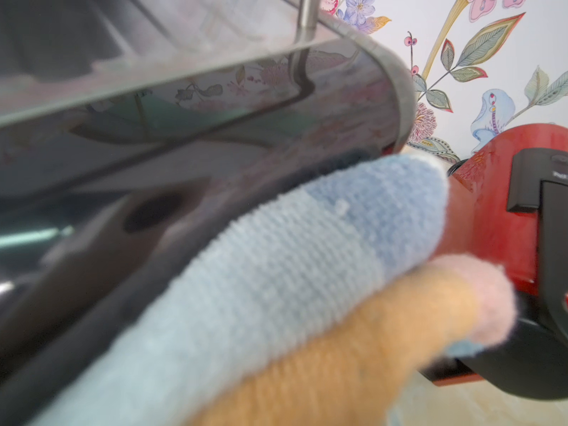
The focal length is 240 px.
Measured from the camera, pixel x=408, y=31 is 0.377m away.
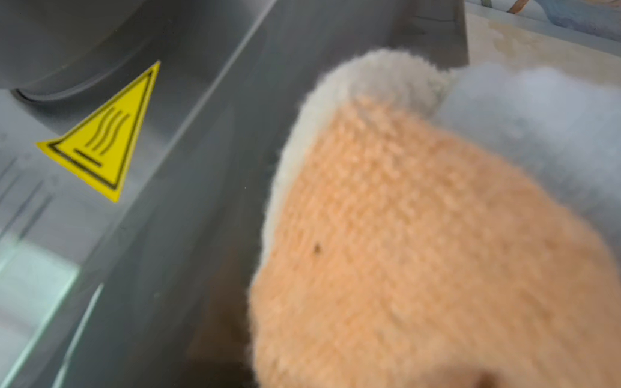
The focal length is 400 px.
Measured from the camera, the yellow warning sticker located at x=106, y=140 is 0.087m away.
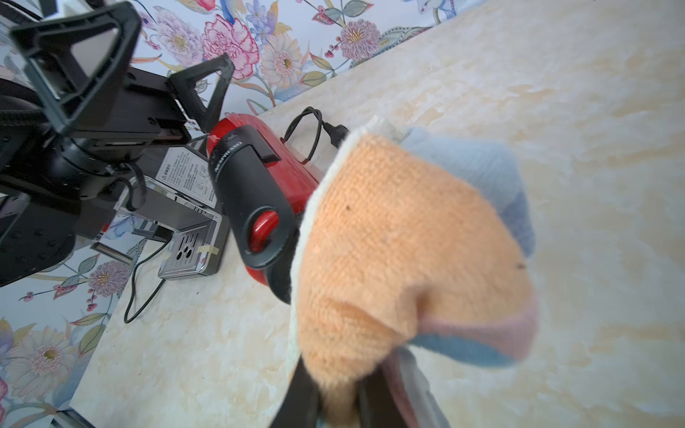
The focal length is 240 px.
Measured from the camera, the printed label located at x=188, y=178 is 0.456m away.
